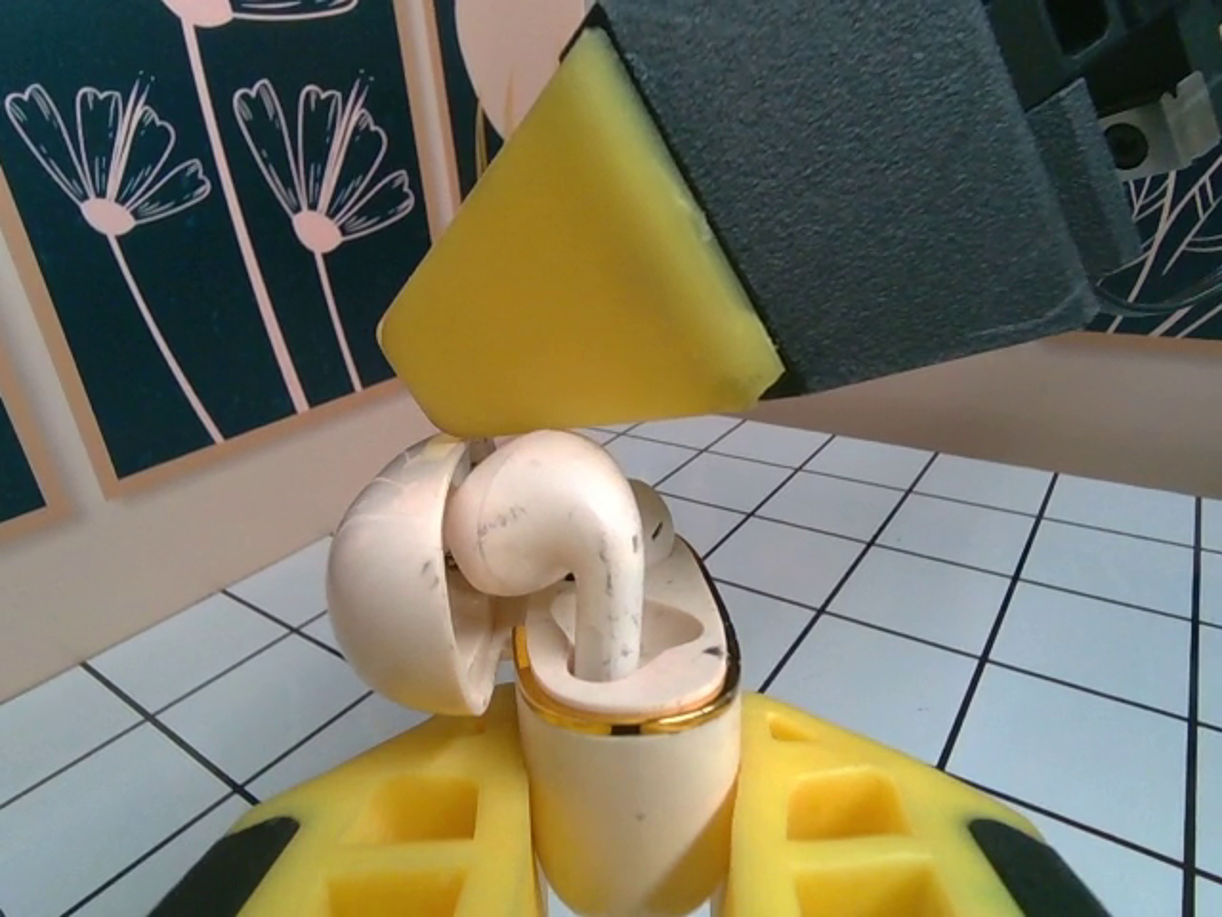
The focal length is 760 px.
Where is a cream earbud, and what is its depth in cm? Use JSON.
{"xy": [545, 511], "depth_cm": 6.7}
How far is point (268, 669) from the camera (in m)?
0.487
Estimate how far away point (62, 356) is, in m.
0.468
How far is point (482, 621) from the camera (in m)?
0.073
